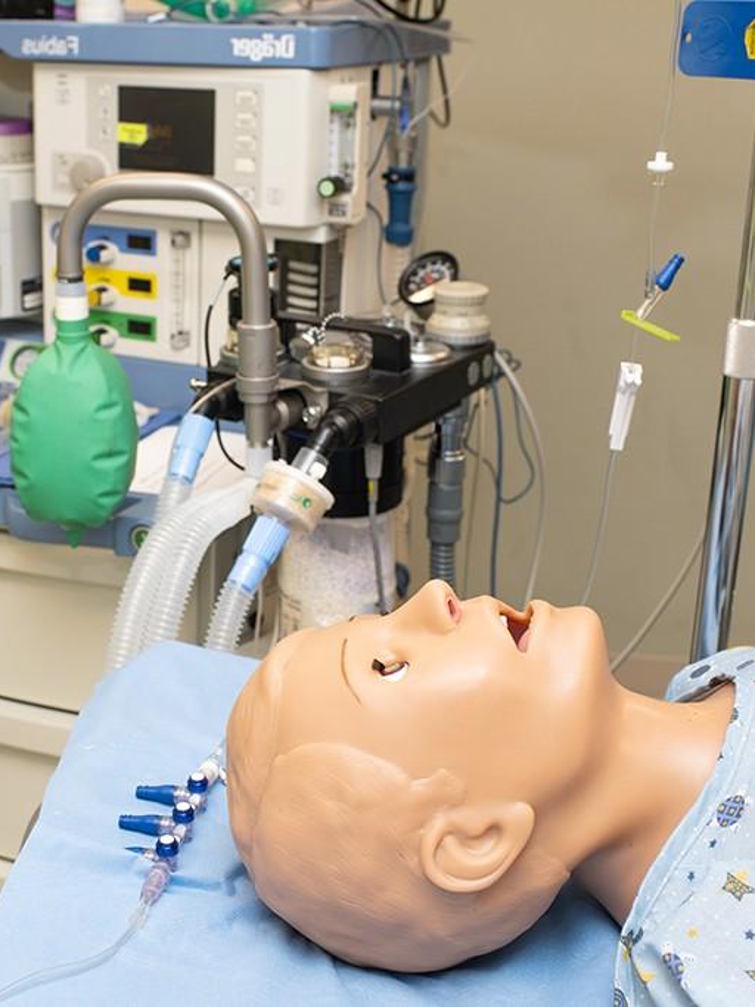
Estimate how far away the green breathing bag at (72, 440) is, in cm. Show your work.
Edges: (78, 319), (78, 536)
True size: about 22.4 cm
Apparent size = 536 - 319 = 217 px
Focal length: about 1500 px
Depth = focal length * true size / apparent size = 1500 * 22.4 / 217 = 154.8 cm
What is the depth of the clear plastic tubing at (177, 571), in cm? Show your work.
Edges: (217, 487), (108, 670)
True size: about 20.9 cm
Apparent size = sqrt((217 - 108)^2 + (670 - 487)^2) = 213 px
Depth = focal length * true size / apparent size = 1500 * 20.9 / 213 = 147.2 cm
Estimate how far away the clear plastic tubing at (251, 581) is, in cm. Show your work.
Edges: (276, 517), (213, 649)
True size: about 13.5 cm
Apparent size = sqrt((276 - 213)^2 + (649 - 517)^2) = 146 px
Depth = focal length * true size / apparent size = 1500 * 13.5 / 146 = 138.7 cm
